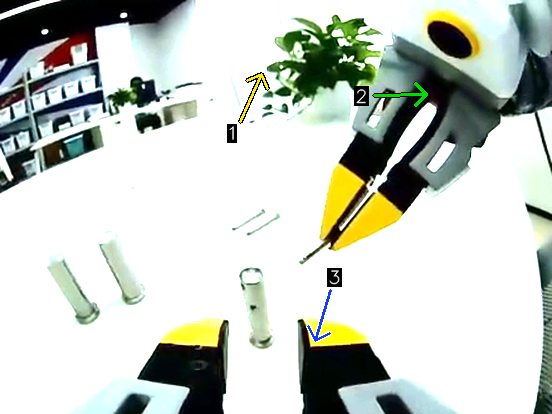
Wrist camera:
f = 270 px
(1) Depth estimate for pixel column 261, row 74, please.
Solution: ~170.8 centimeters
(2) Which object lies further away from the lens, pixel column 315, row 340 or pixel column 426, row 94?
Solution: pixel column 426, row 94
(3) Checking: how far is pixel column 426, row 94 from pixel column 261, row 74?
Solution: ~180.7 centimeters
